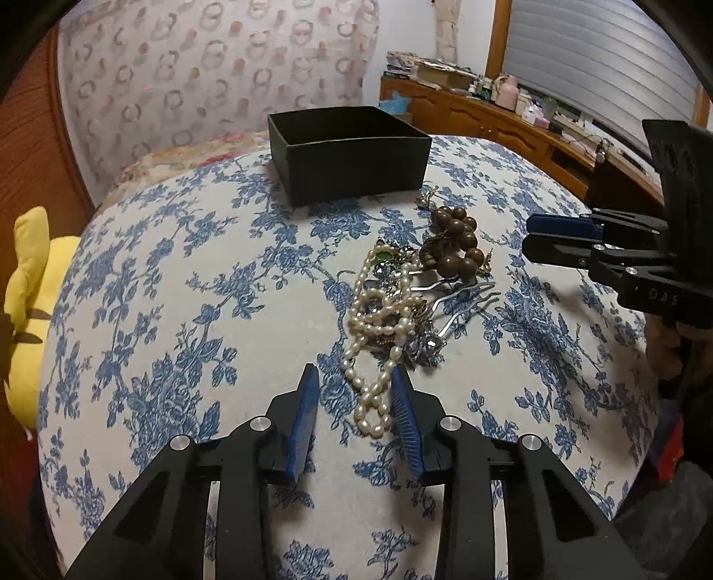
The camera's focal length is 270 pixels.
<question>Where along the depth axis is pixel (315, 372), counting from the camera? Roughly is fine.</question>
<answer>Measured from the camera, pixel (315, 372) is 12 centimetres away.</answer>
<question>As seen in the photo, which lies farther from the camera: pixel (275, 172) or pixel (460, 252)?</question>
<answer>Looking at pixel (275, 172) and pixel (460, 252), the one further back is pixel (275, 172).</answer>
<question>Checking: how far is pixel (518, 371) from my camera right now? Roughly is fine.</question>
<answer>In this image, the depth of pixel (518, 371) is roughly 14 centimetres.</answer>
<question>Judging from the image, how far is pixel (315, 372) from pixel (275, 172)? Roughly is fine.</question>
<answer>In the real scene, pixel (315, 372) and pixel (275, 172) are separated by 23 centimetres, point to point.</answer>
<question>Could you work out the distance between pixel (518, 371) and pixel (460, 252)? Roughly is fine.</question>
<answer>Pixel (518, 371) and pixel (460, 252) sit about 9 centimetres from each other.</answer>
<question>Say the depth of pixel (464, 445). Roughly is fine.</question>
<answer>Along the camera's viewing axis, pixel (464, 445) is 7 centimetres out.</answer>
